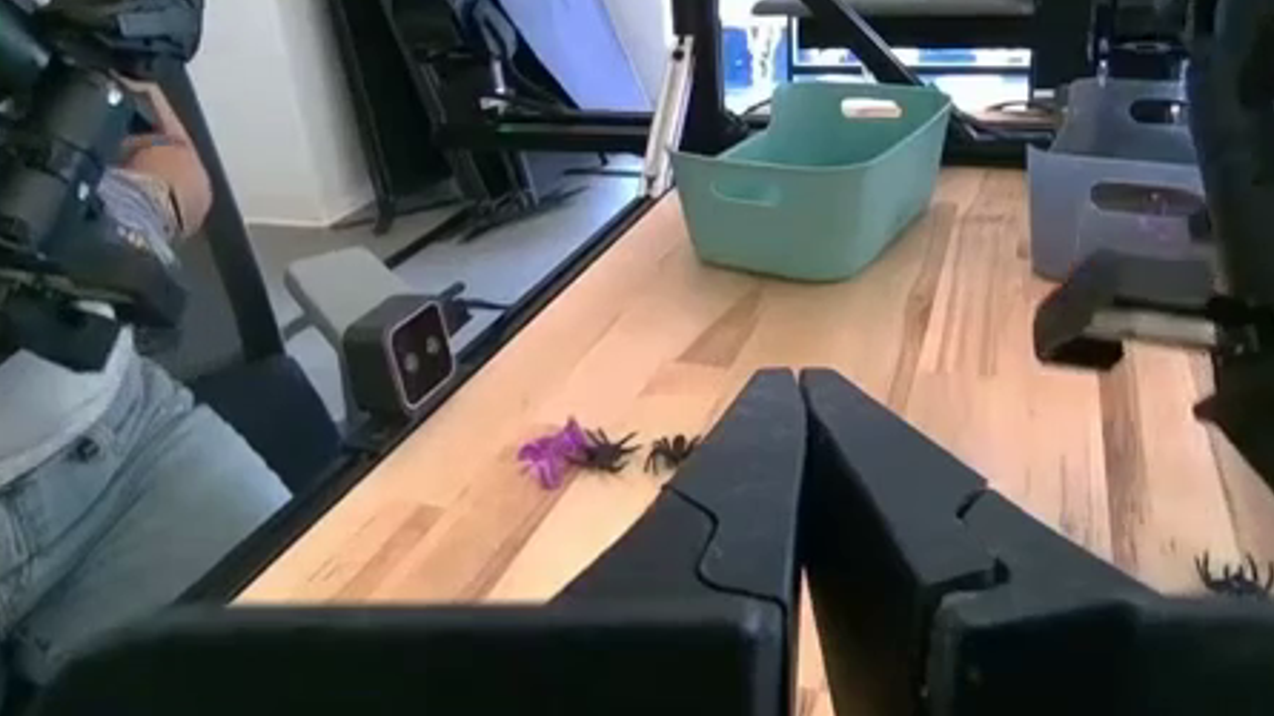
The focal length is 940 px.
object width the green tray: 16.9 cm
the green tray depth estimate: 54.5 cm
